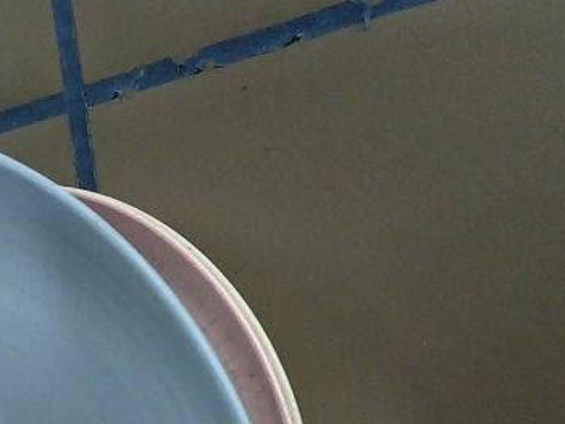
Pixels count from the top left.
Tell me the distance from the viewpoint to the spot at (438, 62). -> Around 27.3 cm
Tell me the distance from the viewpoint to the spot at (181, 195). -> Around 29.7 cm
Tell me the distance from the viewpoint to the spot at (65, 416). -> Around 17.9 cm
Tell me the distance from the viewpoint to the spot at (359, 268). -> Around 27.3 cm
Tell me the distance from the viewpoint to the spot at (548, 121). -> Around 26.0 cm
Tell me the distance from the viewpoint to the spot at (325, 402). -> Around 27.1 cm
